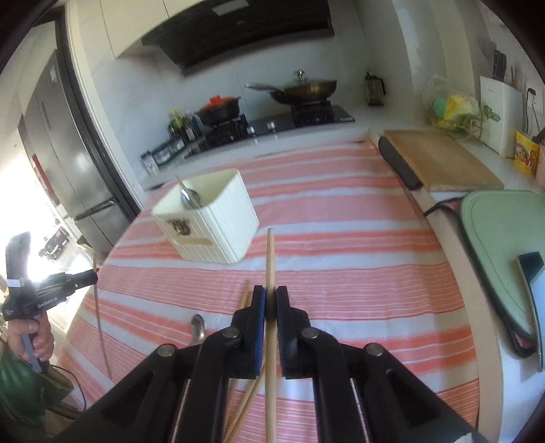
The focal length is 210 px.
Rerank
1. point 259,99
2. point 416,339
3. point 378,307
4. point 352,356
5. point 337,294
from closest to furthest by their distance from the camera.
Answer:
point 352,356 → point 416,339 → point 378,307 → point 337,294 → point 259,99

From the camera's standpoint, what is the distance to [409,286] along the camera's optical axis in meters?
0.24

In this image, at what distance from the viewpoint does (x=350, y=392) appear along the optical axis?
0.04m

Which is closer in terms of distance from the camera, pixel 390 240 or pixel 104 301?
pixel 390 240

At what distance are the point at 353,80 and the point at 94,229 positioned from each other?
1.94 m

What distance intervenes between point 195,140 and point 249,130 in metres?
0.54

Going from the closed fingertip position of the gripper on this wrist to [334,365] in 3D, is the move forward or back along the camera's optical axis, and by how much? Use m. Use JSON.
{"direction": "back", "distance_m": 0.074}

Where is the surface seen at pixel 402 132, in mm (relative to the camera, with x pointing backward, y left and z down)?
(-443, -370, -286)

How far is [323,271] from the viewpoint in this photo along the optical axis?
11.95 inches

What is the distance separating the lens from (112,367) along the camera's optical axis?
246 mm

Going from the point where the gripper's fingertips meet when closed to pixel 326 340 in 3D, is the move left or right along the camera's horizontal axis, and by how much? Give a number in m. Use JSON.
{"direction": "right", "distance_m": 0.020}

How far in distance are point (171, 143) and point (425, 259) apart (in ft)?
3.85

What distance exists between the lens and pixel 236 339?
0.233ft

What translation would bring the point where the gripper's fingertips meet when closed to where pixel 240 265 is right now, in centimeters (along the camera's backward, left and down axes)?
(-23.0, 5.1, 1.6)

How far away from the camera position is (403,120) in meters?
0.58

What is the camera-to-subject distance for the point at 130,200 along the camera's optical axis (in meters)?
0.86

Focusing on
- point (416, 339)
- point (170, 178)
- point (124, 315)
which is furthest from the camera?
point (170, 178)

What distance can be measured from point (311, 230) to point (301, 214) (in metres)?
0.05

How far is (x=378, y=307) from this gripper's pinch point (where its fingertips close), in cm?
18.5

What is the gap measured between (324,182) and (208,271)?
329 millimetres

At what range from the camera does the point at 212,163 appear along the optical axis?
0.76 metres

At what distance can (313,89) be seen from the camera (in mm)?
670

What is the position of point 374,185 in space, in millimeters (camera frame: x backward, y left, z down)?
(-423, -239, -114)

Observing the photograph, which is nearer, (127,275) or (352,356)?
(352,356)

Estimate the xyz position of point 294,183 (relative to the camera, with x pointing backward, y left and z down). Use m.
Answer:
(-0.511, -0.064, -0.130)

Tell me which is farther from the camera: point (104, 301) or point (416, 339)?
point (104, 301)

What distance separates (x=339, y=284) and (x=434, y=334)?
157 millimetres
